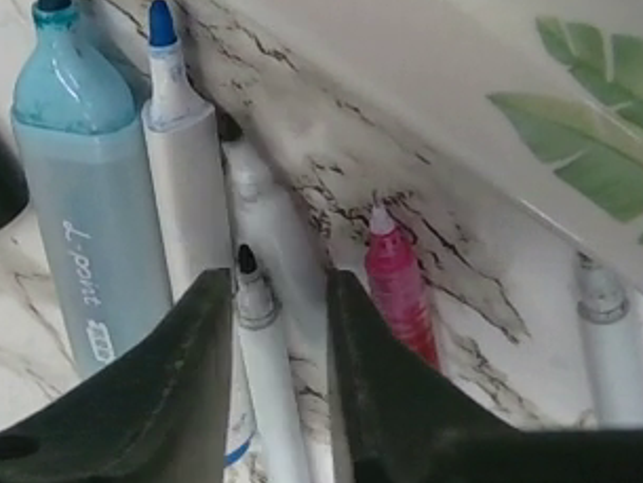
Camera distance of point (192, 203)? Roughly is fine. 15 cm
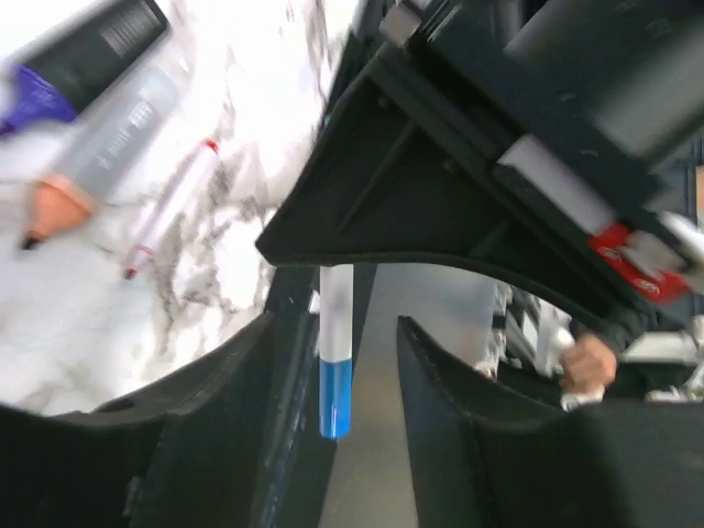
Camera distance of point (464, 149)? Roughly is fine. 11 cm
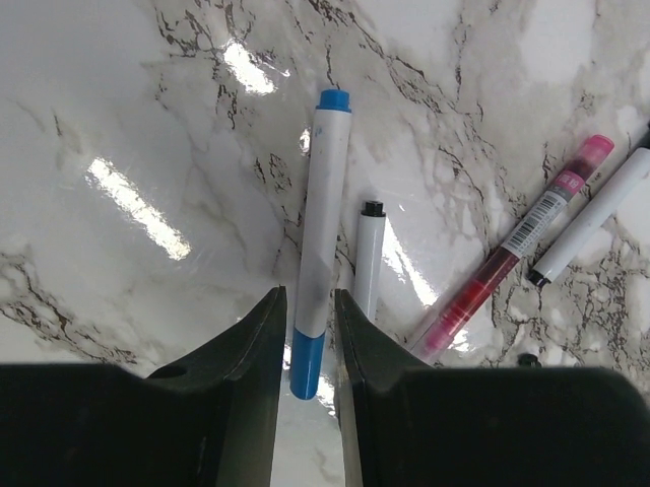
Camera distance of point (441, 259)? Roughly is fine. 17 cm
